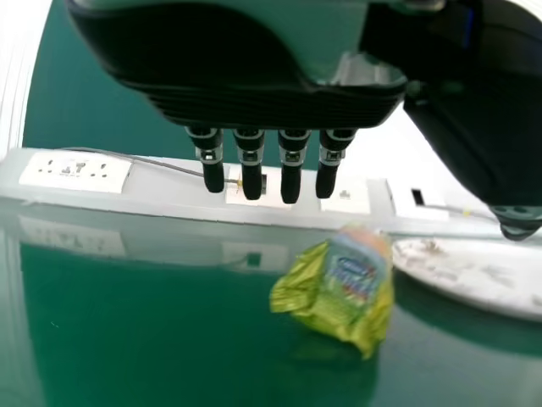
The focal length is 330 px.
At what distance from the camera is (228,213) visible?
0.487m

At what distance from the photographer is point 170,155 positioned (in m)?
0.556

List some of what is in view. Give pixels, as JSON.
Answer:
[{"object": "packet", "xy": [343, 288]}, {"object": "socket strip", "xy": [76, 172]}]

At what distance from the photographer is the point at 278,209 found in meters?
0.488
